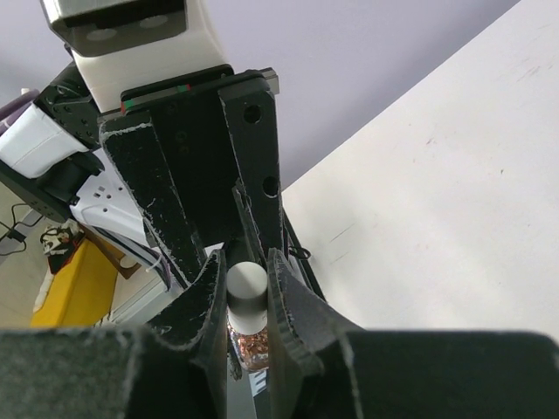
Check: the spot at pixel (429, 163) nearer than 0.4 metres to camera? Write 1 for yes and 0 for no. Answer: 0
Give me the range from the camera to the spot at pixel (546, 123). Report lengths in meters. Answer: 0.480
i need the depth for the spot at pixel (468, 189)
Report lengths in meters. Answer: 0.488
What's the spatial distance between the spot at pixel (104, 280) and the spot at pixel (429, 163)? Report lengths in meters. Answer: 2.787
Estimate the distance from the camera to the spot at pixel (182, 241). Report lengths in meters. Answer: 0.161
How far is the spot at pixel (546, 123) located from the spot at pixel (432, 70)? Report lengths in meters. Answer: 0.309
